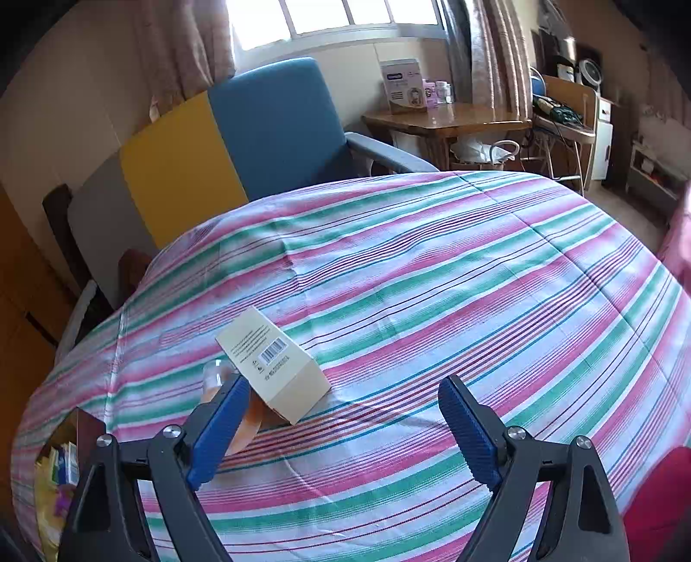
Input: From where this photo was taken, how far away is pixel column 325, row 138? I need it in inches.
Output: 29.2 in
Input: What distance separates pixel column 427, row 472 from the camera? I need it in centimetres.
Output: 15.8 cm
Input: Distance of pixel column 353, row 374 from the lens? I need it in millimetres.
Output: 230 mm
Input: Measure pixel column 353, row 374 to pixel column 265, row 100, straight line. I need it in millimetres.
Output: 842 mm
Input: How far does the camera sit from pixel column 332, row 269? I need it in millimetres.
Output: 324 mm
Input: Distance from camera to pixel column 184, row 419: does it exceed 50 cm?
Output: No
